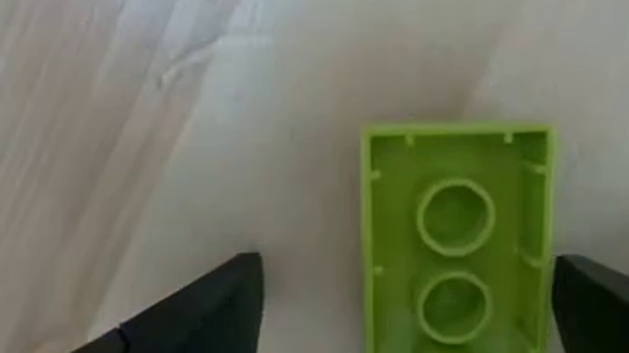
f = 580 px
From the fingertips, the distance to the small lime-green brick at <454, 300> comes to 1.3 cm.
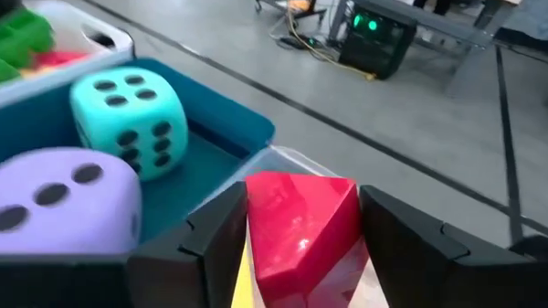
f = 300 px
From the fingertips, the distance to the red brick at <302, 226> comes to 2.3 cm.
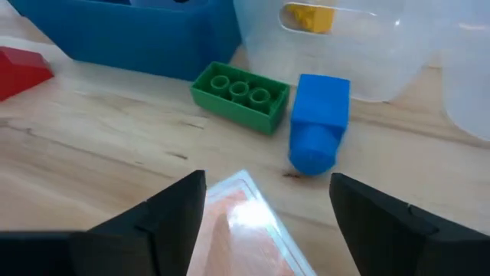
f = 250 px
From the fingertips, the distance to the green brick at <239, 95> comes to 8.0 cm.
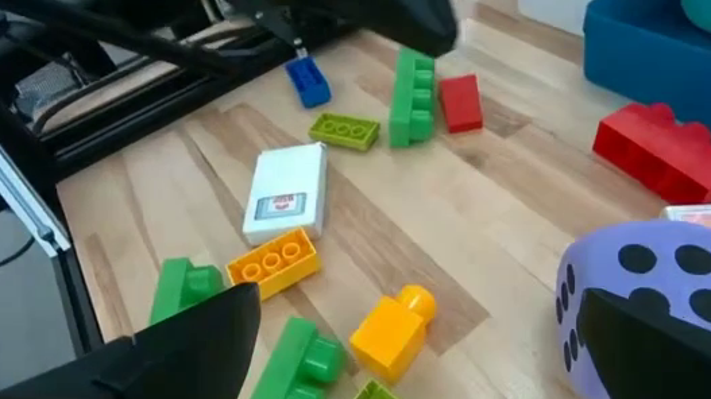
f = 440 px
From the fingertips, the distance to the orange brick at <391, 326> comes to 16.4 cm.
